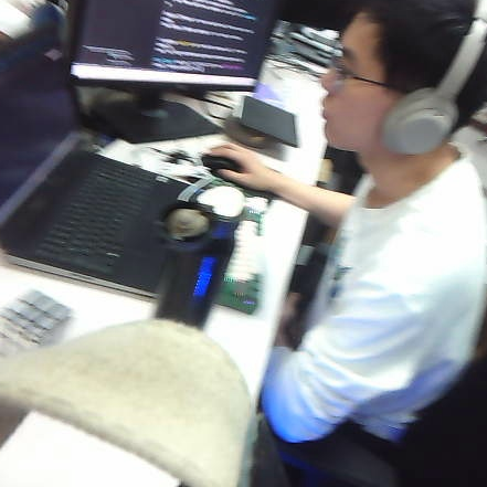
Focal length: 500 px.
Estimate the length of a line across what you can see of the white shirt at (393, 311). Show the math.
True span ~ 45.7 cm
Edge pixels: (334, 428), (469, 163)
Apparent span = sqrt((469 - 334)**2 + (428 - 163)**2) = 297 px
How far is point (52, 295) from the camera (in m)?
0.687
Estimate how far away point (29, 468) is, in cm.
49.0
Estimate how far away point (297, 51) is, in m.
2.903
